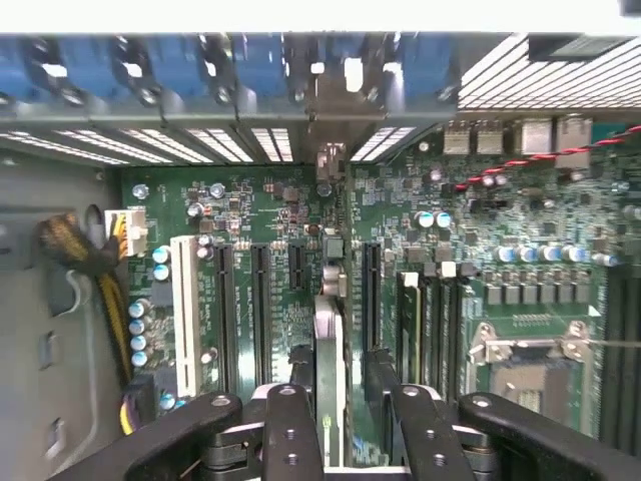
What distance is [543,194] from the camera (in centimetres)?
22.4

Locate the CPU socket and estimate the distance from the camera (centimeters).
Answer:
(526, 366), 23.0 centimeters

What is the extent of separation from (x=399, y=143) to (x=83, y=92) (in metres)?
0.109

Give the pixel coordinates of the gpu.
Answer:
[328, 336]

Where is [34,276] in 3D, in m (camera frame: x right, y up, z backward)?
(-0.113, -0.012, -0.155)

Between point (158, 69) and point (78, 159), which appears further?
point (78, 159)

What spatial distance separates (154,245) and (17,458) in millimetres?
109

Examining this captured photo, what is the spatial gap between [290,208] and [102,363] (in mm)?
128

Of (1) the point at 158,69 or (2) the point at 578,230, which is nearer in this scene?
(1) the point at 158,69

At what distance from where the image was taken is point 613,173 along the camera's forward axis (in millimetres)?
225

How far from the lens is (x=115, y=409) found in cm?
21.4

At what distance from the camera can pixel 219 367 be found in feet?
0.726

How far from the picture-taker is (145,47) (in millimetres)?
91

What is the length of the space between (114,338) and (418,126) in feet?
0.614

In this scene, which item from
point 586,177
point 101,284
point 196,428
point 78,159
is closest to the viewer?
point 196,428

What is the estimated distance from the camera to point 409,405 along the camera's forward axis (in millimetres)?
100

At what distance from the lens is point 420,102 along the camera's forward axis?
0.110m

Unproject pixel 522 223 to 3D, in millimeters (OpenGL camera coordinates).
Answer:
(116, 12, -225)

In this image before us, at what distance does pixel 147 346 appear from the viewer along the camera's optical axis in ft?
0.718
